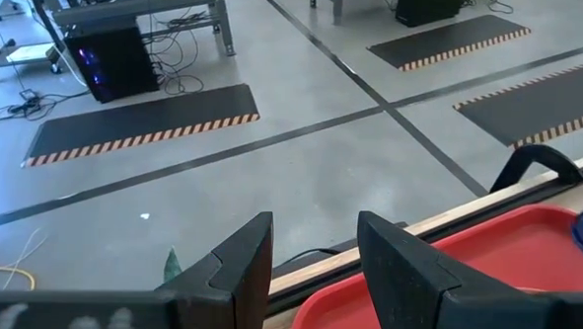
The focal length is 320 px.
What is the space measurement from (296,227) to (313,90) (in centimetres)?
123.2

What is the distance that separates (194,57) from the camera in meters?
2.877

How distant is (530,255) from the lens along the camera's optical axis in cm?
43.4

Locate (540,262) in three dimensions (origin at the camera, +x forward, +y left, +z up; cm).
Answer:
(42.6, -33.6, -13.2)

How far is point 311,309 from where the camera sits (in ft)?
1.231

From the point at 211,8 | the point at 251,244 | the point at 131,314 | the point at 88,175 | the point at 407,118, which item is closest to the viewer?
the point at 131,314

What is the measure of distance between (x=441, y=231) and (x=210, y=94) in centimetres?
222.5

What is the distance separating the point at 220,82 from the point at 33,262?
5.500 ft

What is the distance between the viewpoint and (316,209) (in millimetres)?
1586

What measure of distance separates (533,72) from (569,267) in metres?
2.626

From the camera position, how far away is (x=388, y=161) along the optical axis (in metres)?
1.804

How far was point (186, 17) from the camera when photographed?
3109mm

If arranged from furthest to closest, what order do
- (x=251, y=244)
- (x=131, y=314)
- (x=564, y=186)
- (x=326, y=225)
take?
(x=326, y=225), (x=564, y=186), (x=251, y=244), (x=131, y=314)

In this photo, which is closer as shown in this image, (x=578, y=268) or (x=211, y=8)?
(x=578, y=268)

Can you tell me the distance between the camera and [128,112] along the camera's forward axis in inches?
90.82

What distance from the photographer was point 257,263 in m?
0.075

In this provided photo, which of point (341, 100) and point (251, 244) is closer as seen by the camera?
point (251, 244)

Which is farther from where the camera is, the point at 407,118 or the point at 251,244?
the point at 407,118

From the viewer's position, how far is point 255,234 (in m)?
0.085

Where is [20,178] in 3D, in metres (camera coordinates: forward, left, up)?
(1.858, 1.603, -0.081)

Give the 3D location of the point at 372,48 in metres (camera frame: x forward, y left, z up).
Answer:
(2.865, -0.721, 1.028)

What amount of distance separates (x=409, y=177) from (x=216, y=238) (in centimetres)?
104.8

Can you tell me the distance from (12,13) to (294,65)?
3486mm
